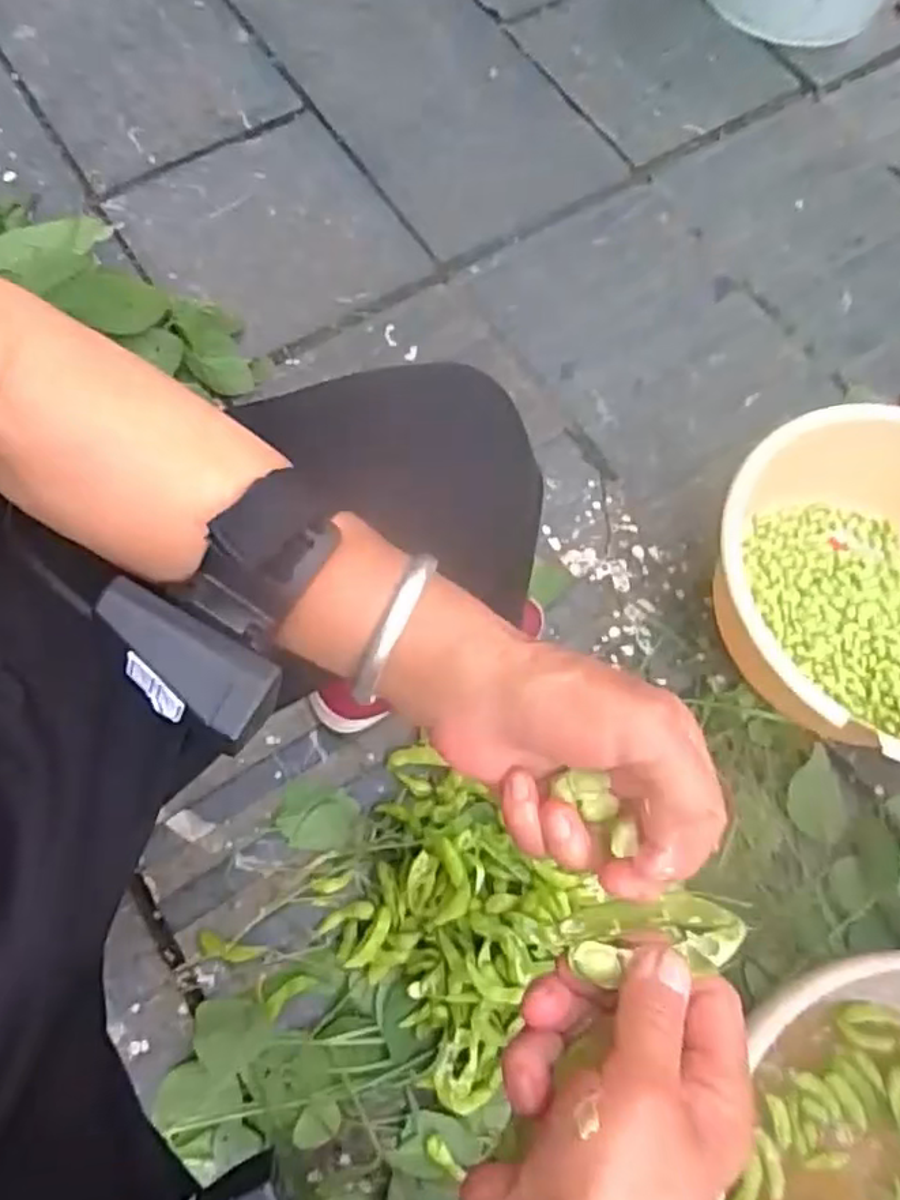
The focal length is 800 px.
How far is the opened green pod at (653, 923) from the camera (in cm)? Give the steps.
Edges: (563, 952), (745, 923)
True size ≈ 6.4 cm
Size in pixels = √((745 − 563)² + (952 − 923)²) = 184 px
Depth = focal length × true size / size in pixels = 800 × 6.4 / 184 = 27.8 cm
